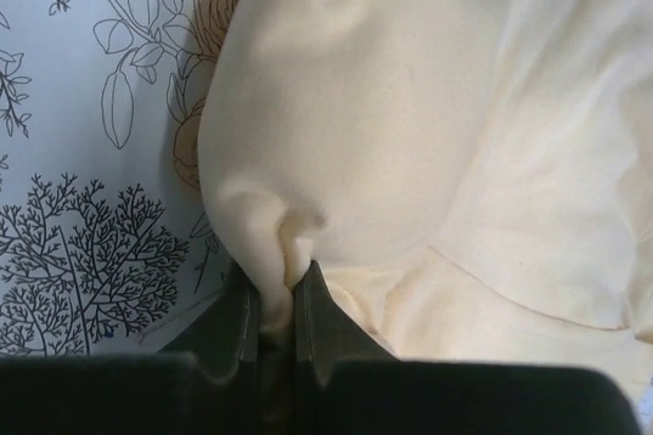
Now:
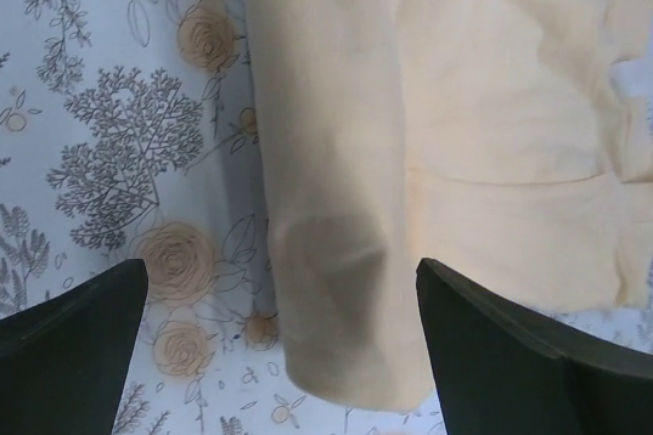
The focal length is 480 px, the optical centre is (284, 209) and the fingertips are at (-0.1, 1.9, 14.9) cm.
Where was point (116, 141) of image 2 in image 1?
[40, 290]
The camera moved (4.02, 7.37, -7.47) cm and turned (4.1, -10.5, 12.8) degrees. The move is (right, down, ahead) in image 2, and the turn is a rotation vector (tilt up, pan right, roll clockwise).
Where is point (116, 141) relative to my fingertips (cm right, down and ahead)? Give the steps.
Match in image 1: (40, 290)
Lens distortion: small
With the camera's turn undone = (40, 290) rotated by (-4.1, 10.5, -12.8) degrees = (164, 359)
Disparity in y = 359 - 141 = 218 px
Pixels from centre = 359 - 209 = 150 px
Depth = (focal length * move down - pixels from centre * move ahead) / disparity = (480 * 7.37 - 150 * (-7.47)) / 218 = (3537.6 - (-1120.5)) / 218 = 4658.1 / 218 = 21.4 cm
Right of the camera = (x - centre x) * depth / focal length = (116 - 284) * 21.4 / 480 = -7.5 cm
Down from the camera = (y - centre y) * depth / focal length = (141 - 209) * 21.4 / 480 = -3.0 cm
Offset = (right, down, depth) - fingertips = (-7.5, -3.0, 21.4) - (-0.1, 1.9, 14.9) = (-7.4, -4.9, 6.5) cm
Between the fingers? no
